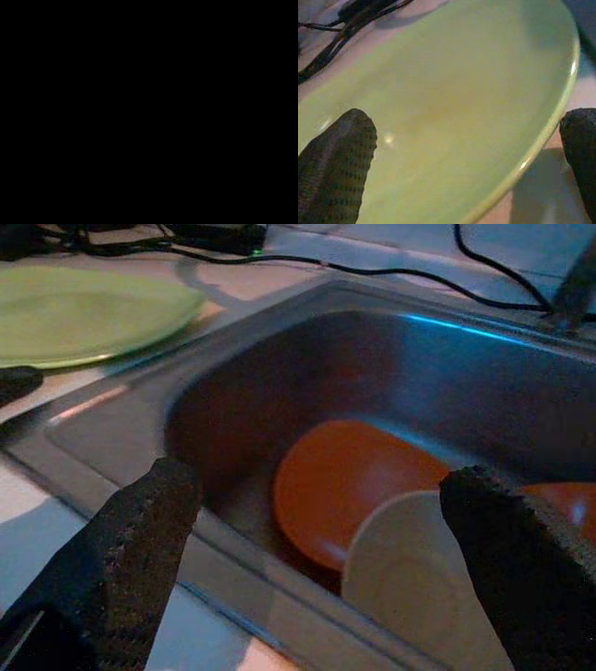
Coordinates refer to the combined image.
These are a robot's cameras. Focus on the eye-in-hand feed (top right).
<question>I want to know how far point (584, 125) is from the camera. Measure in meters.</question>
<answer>0.086</answer>
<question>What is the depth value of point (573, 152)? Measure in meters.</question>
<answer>0.092</answer>
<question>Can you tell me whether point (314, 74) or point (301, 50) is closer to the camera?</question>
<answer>point (314, 74)</answer>
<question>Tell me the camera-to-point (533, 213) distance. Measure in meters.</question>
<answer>0.107</answer>
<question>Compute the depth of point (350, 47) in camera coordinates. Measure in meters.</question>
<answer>0.406</answer>
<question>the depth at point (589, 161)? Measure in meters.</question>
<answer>0.084</answer>
